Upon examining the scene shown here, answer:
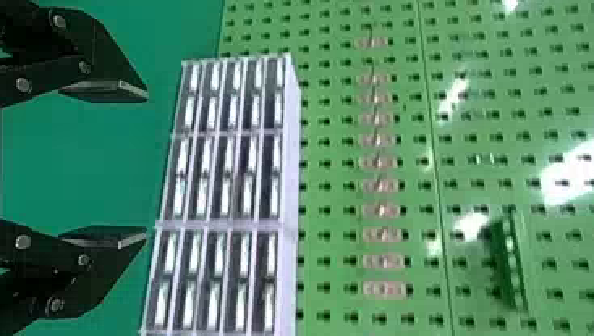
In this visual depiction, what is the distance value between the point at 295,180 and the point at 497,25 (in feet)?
1.917

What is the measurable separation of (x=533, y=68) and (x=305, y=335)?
719mm

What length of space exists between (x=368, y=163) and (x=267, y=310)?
1.180ft

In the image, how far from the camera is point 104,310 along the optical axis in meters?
0.465

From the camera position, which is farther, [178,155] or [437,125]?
[437,125]

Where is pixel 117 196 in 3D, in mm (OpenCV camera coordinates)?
(-257, 41, 496)

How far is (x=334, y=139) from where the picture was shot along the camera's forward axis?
757 mm

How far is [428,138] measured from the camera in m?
0.725

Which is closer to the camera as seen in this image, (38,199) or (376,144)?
(38,199)

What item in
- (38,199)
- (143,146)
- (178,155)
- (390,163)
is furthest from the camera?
(390,163)

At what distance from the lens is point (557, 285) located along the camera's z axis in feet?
1.983

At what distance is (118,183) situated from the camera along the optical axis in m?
0.501

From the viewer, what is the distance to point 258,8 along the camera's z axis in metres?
0.911

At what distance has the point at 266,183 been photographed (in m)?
0.586

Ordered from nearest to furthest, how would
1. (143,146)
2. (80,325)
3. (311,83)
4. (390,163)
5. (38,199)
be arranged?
(38,199) < (80,325) < (143,146) < (390,163) < (311,83)

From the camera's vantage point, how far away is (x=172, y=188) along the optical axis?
23.96 inches

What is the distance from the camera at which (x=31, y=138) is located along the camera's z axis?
36.3cm

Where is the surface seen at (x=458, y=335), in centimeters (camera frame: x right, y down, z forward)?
(28.0, 29.0, 60.4)

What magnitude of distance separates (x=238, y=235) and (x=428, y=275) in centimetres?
35.4

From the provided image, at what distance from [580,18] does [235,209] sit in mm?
841

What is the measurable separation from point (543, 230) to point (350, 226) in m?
0.347

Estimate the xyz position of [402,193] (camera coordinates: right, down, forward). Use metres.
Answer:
(0.209, 0.050, 0.697)

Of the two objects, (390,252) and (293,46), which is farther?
(293,46)
